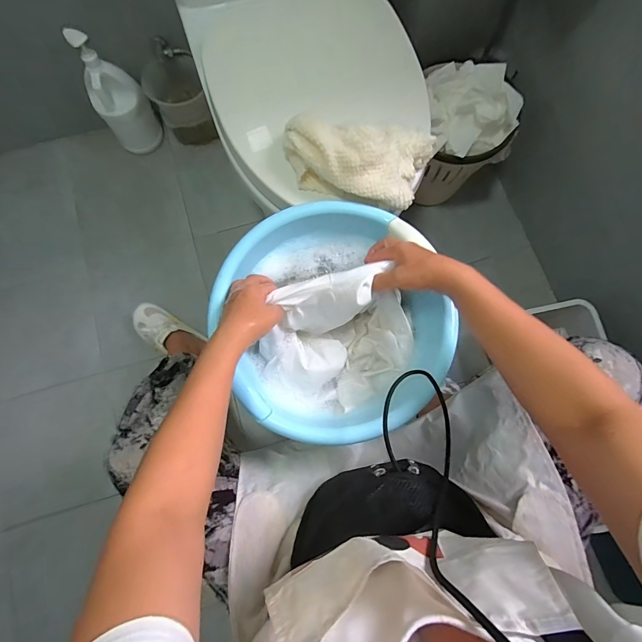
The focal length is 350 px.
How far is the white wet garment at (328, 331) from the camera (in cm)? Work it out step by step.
Endpoints: (257, 342), (413, 341)
Real size ≈ 22.3 cm
Size in the image = sqrt((413 - 257)^2 + (342 - 341)^2) = 156 px
Depth = focal length * real size / size in the image = 350 * 22.3 / 156 = 50.0 cm
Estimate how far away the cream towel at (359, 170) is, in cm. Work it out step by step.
Endpoints: (283, 139), (422, 176)
Real size ≈ 21.6 cm
Size in the image = sqrt((422 - 283)^2 + (176 - 139)^2) = 144 px
Depth = focal length * real size / size in the image = 350 * 21.6 / 144 = 52.5 cm
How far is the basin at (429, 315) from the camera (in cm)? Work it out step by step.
Endpoints: (208, 323), (459, 323)
Real size ≈ 36.7 cm
Size in the image = 459 - 208 = 251 px
Depth = focal length * real size / size in the image = 350 * 36.7 / 251 = 51.2 cm
